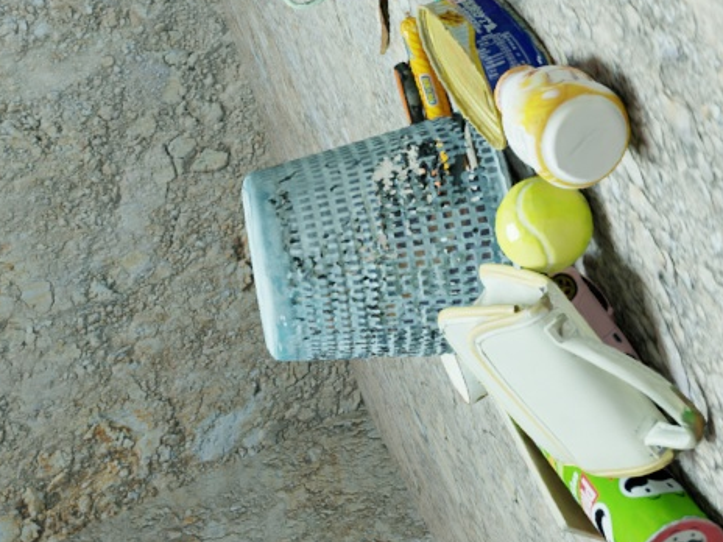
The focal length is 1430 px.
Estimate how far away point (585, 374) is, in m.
0.92
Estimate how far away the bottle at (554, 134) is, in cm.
83.8
